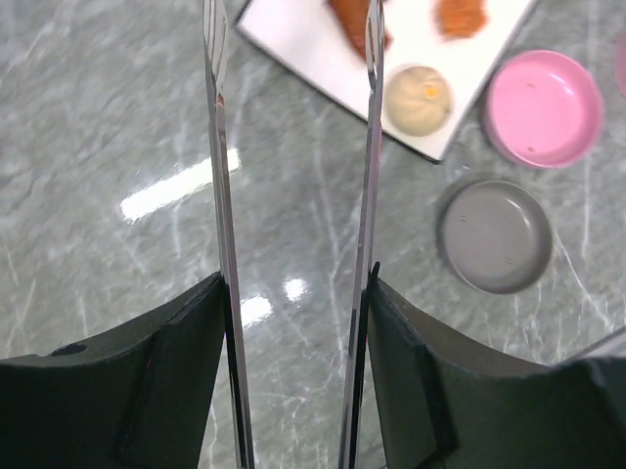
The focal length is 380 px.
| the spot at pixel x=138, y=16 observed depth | 31.7 cm |
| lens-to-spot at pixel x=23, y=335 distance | 33.9 cm |
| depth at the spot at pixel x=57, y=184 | 32.6 cm |
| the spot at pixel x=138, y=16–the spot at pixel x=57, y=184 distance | 15.8 cm |
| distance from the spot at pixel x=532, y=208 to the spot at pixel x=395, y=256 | 14.4 cm |
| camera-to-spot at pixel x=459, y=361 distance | 7.0 cm |
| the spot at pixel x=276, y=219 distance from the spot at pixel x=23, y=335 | 24.9 cm |
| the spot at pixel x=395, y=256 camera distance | 38.3 cm |
